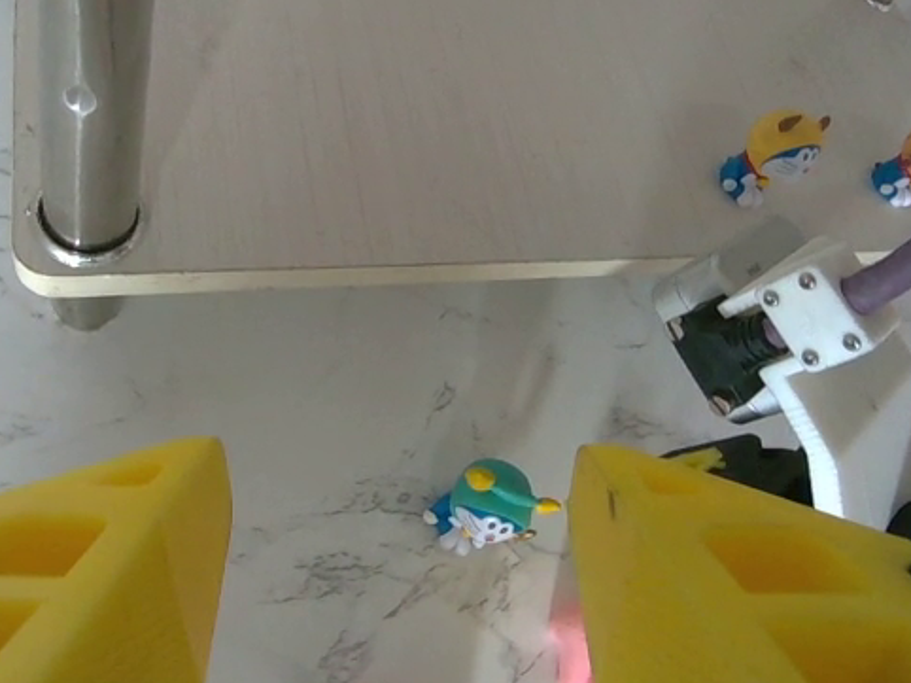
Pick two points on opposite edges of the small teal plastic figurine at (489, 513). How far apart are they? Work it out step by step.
True size: about 2.7 cm
Edge pixels: (457, 481), (514, 538)
Apparent size = sqrt((514 - 457)^2 + (538 - 481)^2) = 81 px
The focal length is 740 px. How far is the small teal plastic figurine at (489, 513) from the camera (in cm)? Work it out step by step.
Distance from the camera = focal length * true size / apparent size = 740 * 2.7 / 81 = 24.7 cm
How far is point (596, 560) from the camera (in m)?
0.084
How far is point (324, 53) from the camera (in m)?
0.274
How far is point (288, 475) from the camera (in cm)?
26.7
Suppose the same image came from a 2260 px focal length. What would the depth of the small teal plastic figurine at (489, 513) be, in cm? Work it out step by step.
Distance from the camera = focal length * true size / apparent size = 2260 * 2.7 / 81 = 75.3 cm
